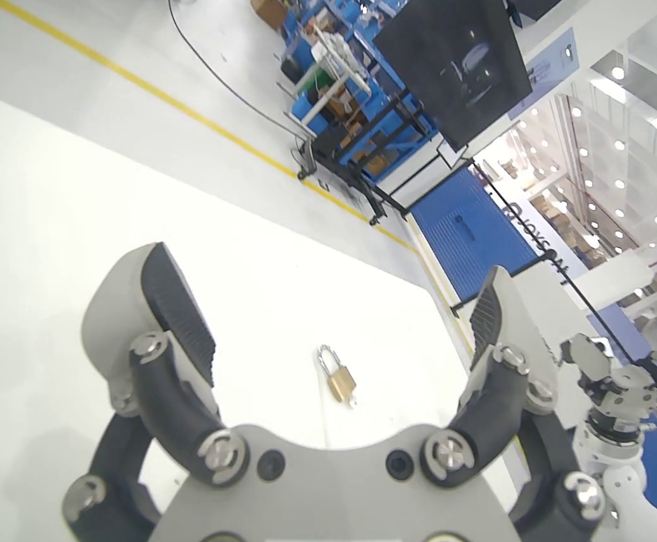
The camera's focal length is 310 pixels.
more distant: pixel column 53, row 249 or pixel column 397, row 360 = pixel column 397, row 360
depth reading for pixel column 178, row 120 (millimetres) = 1707
pixel column 351, row 327 depth from viewpoint (millimetres) = 533
